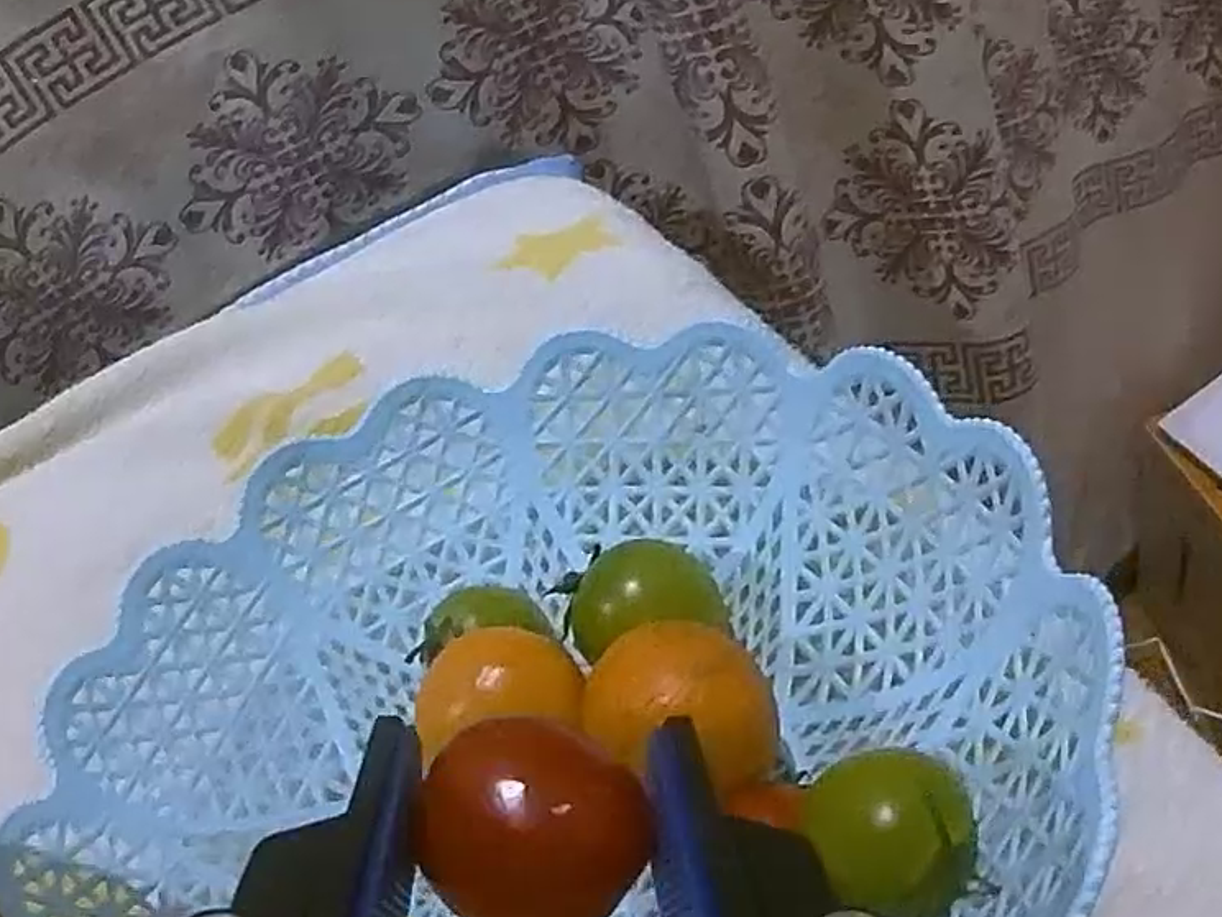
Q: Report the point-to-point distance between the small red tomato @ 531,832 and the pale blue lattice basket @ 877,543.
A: about 4.8 inches
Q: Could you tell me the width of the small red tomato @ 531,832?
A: about 1.1 inches
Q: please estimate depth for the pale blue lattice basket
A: about 7.9 inches
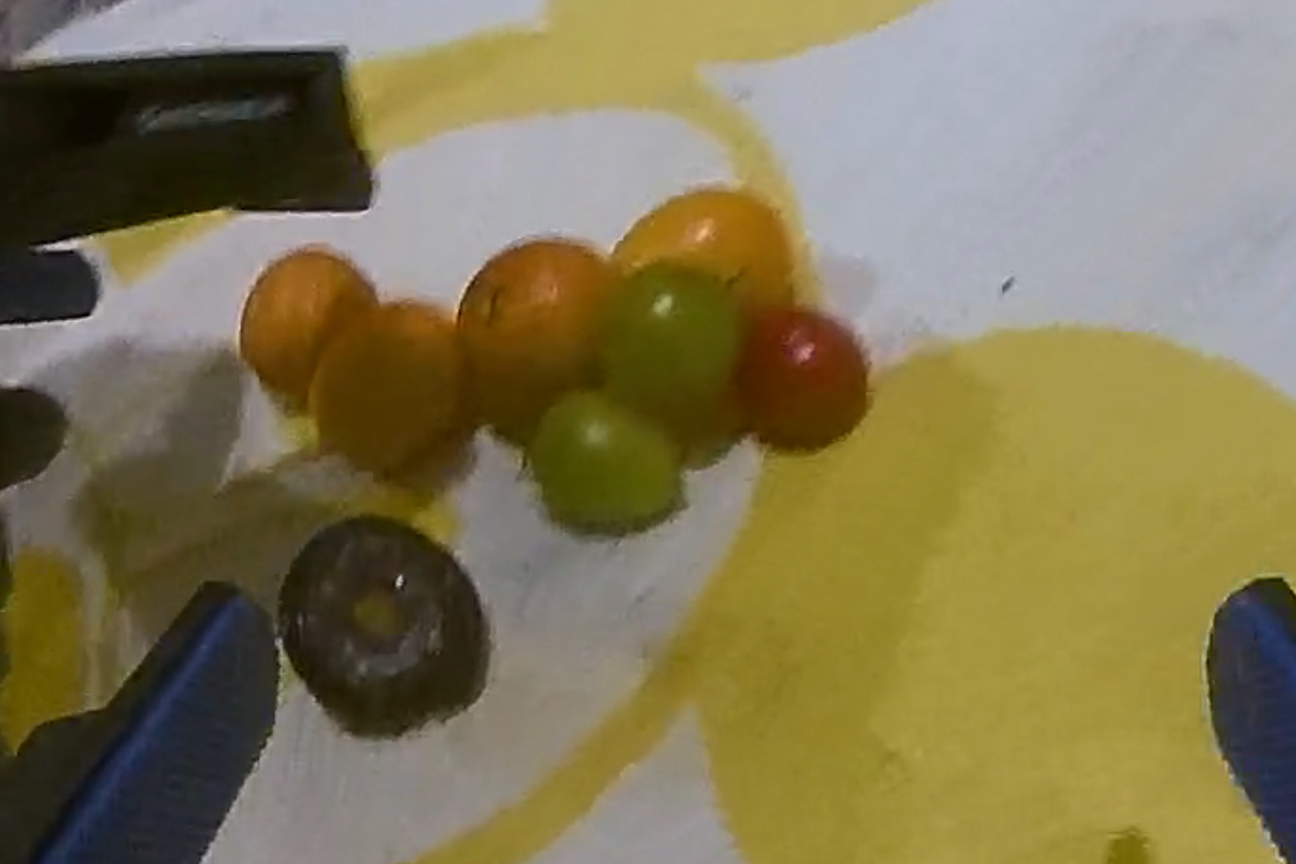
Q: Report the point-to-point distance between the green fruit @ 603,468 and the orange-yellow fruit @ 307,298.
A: about 3.8 inches
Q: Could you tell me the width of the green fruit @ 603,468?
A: about 1.2 inches
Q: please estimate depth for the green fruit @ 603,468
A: about 9.0 inches
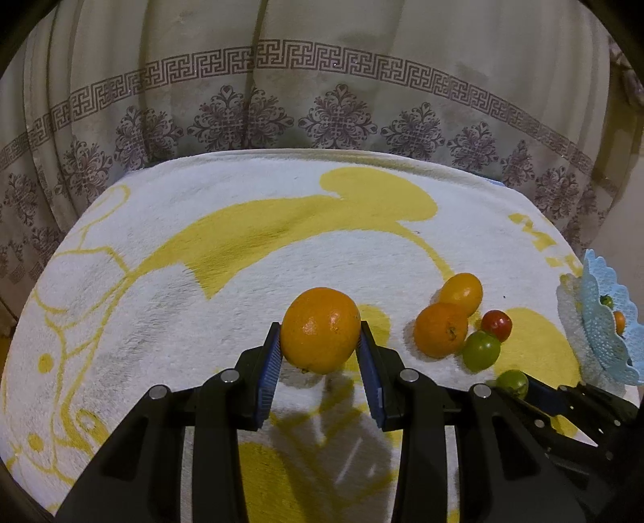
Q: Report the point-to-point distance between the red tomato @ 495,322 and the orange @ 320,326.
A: about 5.8 inches
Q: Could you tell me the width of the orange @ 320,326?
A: about 1.4 inches
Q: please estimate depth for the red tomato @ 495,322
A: about 6.1 inches
